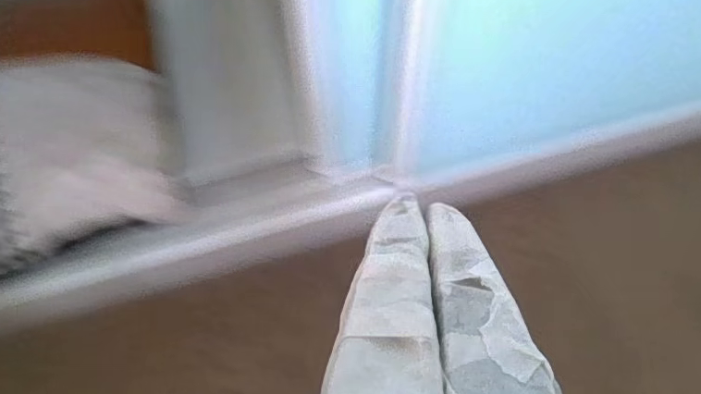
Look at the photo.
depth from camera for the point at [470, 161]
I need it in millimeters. It's 727 mm away.
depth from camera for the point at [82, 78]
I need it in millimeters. It's 701 mm away.
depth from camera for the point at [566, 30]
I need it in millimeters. It's 553 mm away.
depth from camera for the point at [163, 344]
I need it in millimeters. It's 767 mm away.
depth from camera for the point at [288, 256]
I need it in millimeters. It's 805 mm away.
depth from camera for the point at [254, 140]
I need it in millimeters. It's 811 mm away.
